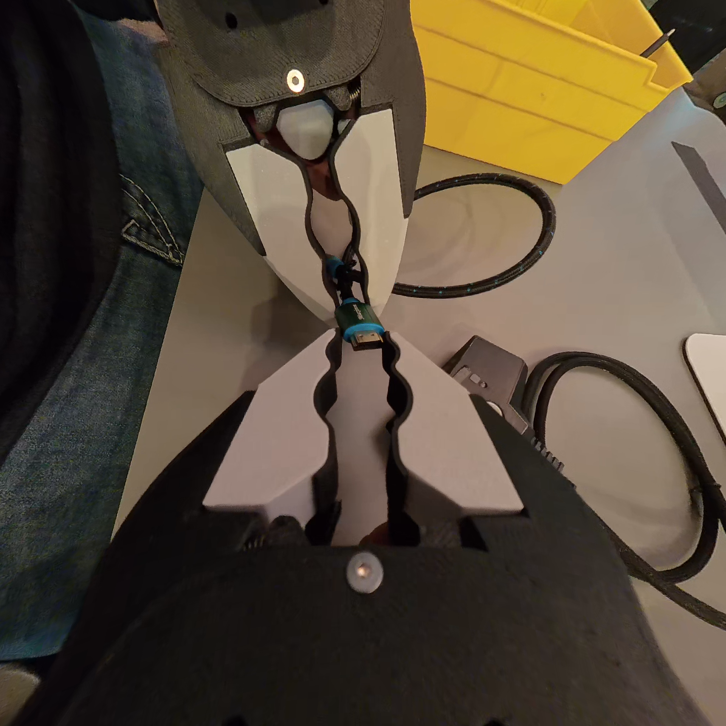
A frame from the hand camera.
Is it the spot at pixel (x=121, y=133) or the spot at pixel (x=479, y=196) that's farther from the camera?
spot at pixel (x=479, y=196)
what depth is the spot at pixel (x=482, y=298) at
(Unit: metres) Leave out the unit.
0.237
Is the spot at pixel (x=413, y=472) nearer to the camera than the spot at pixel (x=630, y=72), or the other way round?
spot at pixel (x=413, y=472)
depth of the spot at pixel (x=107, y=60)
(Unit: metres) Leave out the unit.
0.216
